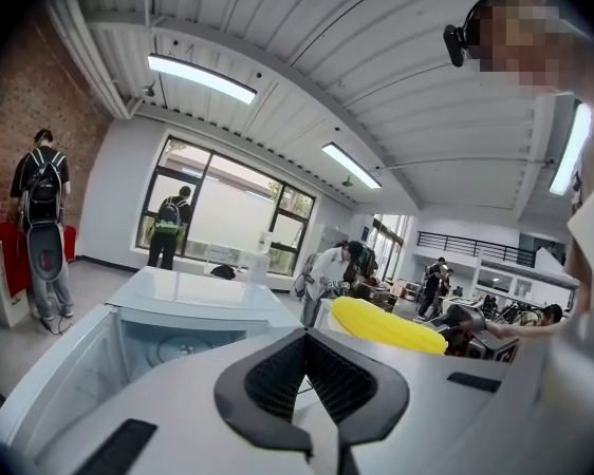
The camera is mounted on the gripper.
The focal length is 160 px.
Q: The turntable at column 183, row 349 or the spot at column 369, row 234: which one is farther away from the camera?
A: I think the spot at column 369, row 234.
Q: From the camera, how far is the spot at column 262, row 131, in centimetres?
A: Around 254.6 cm.
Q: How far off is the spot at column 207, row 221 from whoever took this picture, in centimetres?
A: 309.4 cm from the camera.
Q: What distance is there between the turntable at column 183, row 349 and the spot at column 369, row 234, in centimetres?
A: ~526.3 cm
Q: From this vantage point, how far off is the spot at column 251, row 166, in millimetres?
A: Somewhere near 3405 mm.
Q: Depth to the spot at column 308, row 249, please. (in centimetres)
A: Roughly 393.4 cm from the viewpoint.
